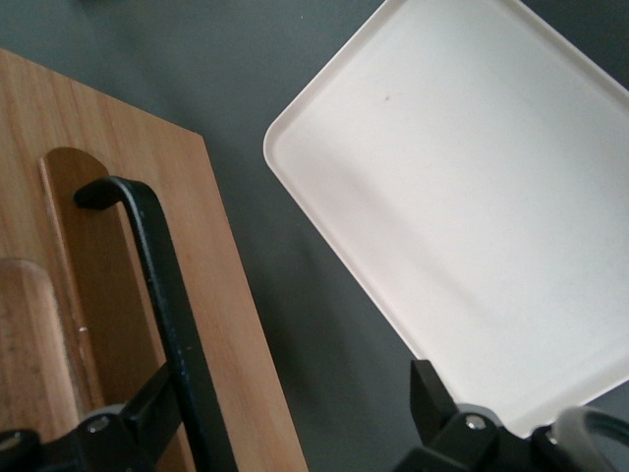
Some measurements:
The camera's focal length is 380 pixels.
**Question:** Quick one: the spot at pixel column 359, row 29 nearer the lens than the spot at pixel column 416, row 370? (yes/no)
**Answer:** no

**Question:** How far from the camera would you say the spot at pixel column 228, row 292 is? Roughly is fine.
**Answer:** 25 cm

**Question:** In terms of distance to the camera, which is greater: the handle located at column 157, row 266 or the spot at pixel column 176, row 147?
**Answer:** the spot at pixel column 176, row 147

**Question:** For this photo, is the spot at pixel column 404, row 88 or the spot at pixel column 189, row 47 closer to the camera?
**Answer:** the spot at pixel column 404, row 88

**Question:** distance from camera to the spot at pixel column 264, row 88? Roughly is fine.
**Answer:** 42 cm

